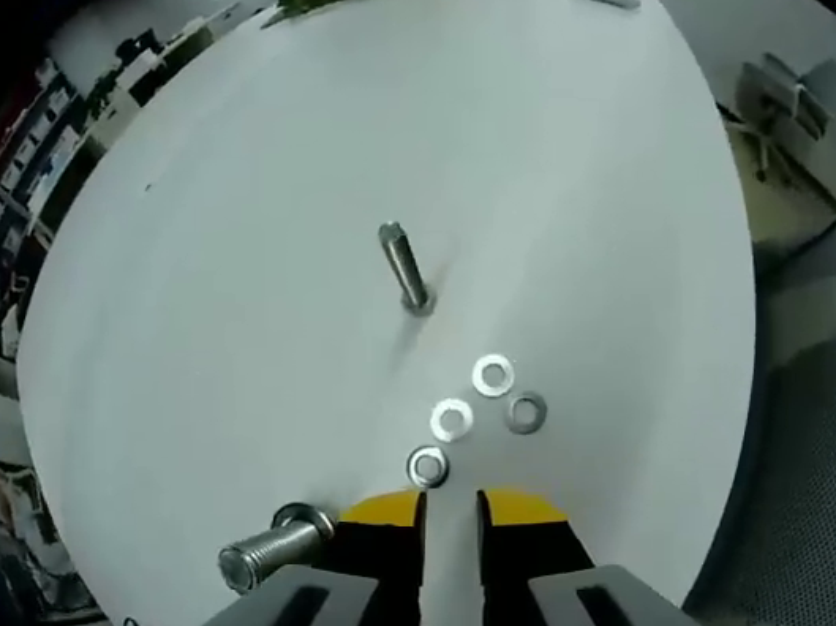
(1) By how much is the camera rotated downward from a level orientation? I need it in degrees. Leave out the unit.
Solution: 67
